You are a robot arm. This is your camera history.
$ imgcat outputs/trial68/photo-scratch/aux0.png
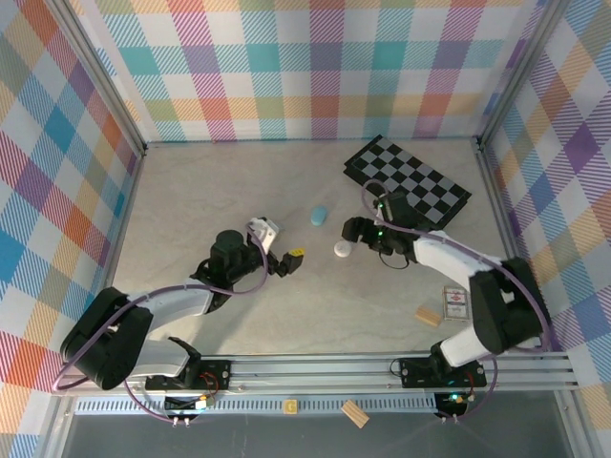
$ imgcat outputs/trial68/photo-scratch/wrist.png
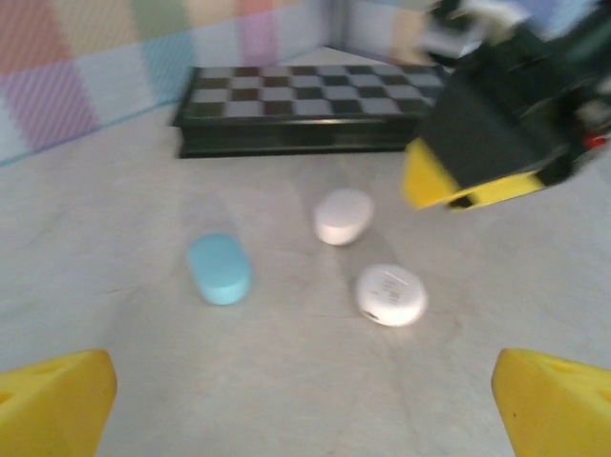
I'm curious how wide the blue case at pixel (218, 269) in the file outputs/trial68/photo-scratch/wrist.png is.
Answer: 4.1 cm wide.
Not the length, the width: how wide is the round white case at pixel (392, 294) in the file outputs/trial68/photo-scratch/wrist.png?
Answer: About 5.0 cm across.
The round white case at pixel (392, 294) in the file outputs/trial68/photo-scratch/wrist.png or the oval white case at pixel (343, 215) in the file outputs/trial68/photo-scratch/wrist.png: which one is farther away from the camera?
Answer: The oval white case lies farther out.
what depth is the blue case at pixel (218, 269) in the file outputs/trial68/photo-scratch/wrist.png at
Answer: It's about 27.0 cm away.
